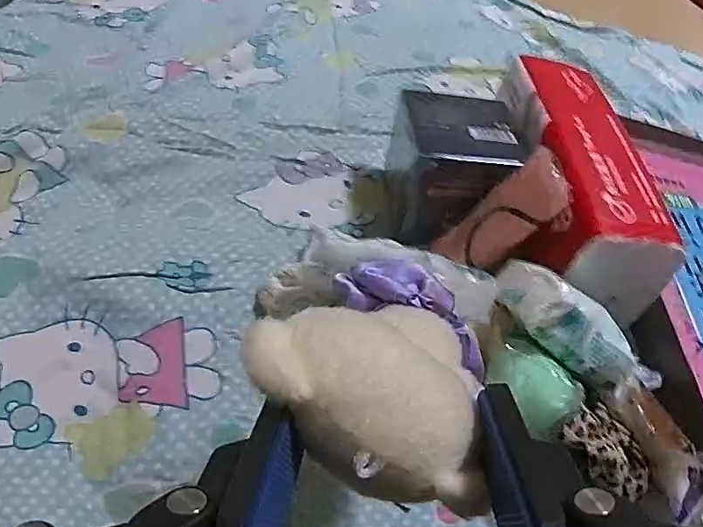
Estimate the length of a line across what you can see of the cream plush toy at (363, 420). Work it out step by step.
Actual span ≈ 4.0 cm
Endpoints: (355, 310), (370, 495)
Span in the image = √((370 - 355)² + (495 - 310)²) = 186 px
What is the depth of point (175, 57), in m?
0.39
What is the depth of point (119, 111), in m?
0.33
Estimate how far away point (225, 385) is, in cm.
24.6
